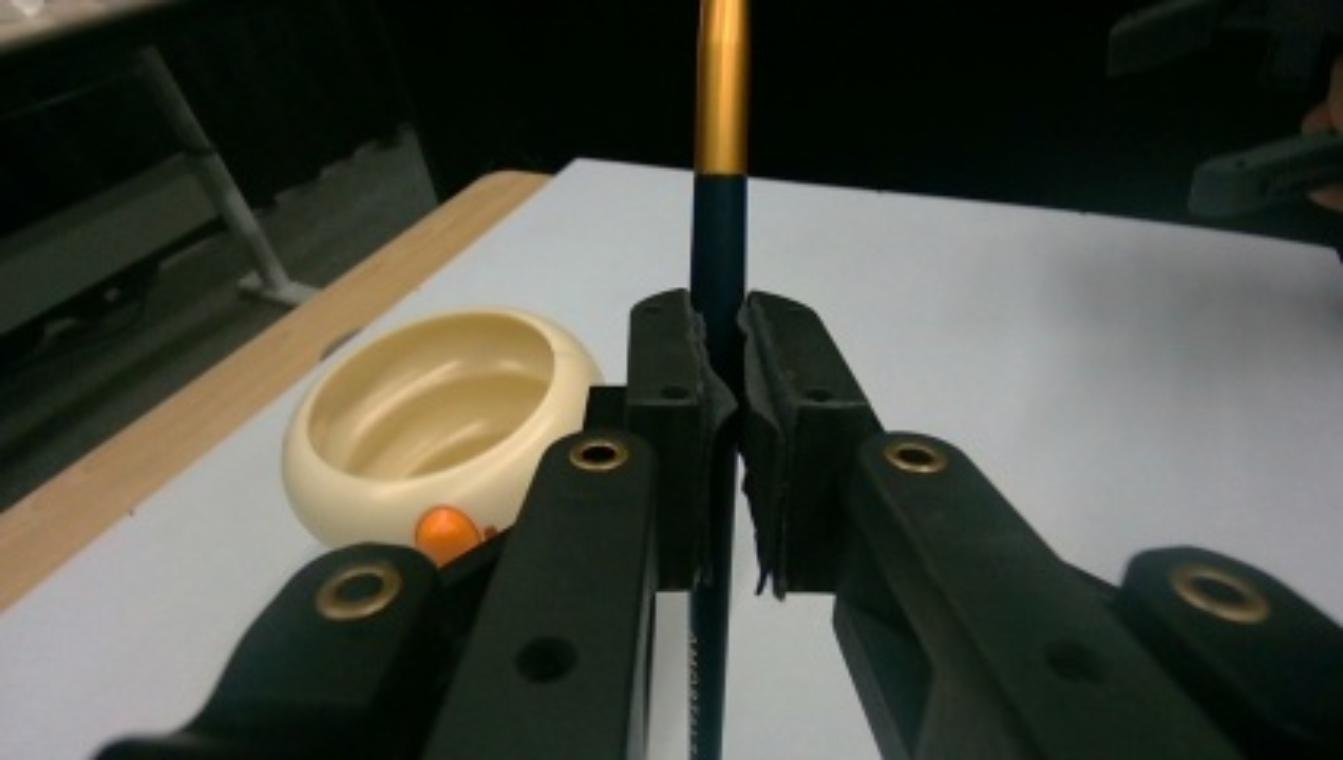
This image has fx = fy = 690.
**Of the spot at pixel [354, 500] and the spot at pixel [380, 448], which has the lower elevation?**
The spot at pixel [380, 448].

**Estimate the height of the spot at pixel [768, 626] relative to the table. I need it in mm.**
0 millimetres.

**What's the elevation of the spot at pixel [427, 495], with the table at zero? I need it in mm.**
97 millimetres.

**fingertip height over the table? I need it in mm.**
158 millimetres.

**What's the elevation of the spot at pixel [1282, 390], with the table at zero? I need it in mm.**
0 millimetres.

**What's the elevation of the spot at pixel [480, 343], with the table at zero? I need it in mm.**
87 millimetres.

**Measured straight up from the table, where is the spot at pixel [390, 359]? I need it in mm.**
91 millimetres.

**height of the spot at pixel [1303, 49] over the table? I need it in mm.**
125 millimetres.

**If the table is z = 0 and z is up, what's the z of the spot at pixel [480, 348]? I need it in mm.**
85 millimetres.

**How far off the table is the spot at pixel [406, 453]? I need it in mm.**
54 millimetres.

